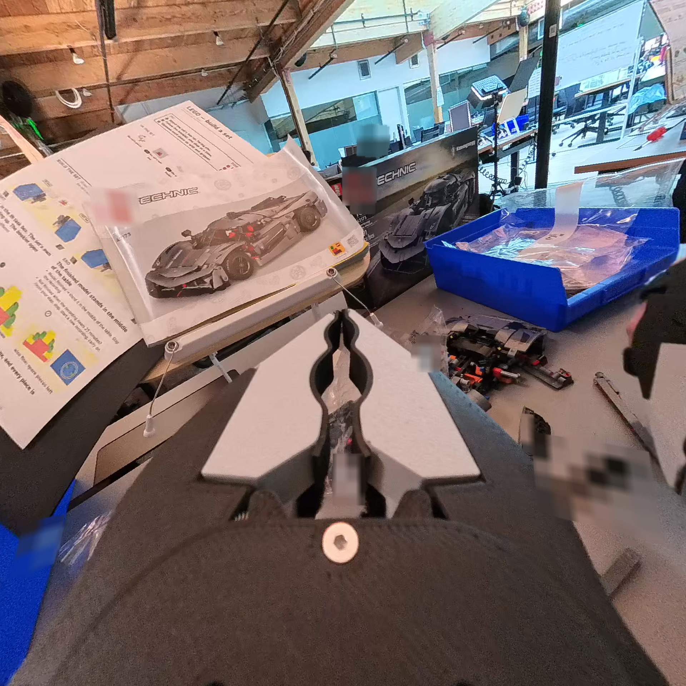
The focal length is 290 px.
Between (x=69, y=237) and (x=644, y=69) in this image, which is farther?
(x=644, y=69)

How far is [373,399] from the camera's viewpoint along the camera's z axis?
8.3cm

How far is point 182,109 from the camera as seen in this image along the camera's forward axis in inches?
17.15

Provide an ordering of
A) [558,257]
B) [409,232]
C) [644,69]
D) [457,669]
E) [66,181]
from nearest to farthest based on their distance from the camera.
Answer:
1. [457,669]
2. [66,181]
3. [558,257]
4. [409,232]
5. [644,69]

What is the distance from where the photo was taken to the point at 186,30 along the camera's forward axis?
4111mm

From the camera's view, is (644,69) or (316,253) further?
(644,69)

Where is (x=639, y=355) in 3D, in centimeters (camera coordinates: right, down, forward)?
(20.8, 0.9, 20.2)

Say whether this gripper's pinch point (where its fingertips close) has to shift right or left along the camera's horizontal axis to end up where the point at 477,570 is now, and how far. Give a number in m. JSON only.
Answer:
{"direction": "right", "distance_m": 0.021}

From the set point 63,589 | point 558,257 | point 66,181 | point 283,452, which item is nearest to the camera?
point 283,452

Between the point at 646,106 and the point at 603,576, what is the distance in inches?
248.24

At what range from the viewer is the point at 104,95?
4.88 metres

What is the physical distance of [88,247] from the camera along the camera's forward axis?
33.3cm

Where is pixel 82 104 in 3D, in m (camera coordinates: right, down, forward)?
(-4.357, -3.986, 4.817)

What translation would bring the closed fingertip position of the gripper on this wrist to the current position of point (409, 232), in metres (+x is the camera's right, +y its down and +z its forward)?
(0.142, -0.220, 0.464)

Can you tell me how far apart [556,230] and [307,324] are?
0.51m

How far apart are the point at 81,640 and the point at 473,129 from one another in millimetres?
849

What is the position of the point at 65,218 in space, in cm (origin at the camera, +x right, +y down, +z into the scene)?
(-32.8, -14.7, 34.1)

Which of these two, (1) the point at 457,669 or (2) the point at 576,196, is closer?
(1) the point at 457,669

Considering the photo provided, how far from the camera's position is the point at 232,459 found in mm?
67

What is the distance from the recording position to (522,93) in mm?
2670

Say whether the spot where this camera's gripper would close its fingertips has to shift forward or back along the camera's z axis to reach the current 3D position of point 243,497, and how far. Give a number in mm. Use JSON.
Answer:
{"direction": "back", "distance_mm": 92}

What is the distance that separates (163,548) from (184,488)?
0.01 meters

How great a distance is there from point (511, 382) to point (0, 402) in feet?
1.83

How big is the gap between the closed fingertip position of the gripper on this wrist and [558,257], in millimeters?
470

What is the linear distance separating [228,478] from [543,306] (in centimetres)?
45.7

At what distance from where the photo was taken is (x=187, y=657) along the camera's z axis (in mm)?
38

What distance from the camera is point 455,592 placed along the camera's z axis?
0.143 ft
